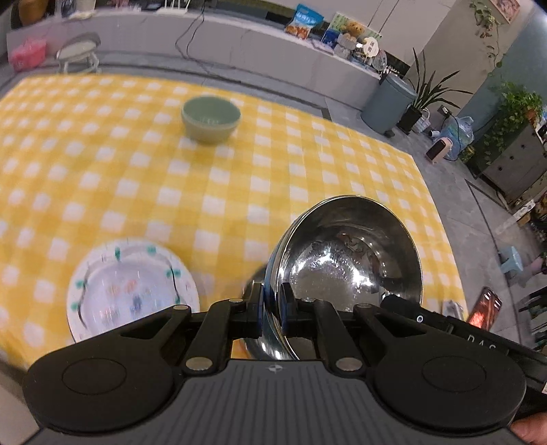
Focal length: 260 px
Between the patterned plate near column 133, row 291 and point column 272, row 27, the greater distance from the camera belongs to point column 272, row 27.
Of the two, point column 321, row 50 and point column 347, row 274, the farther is point column 321, row 50.
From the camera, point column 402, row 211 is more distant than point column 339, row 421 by 17.5 in.
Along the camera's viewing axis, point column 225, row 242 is 12.4 in out.
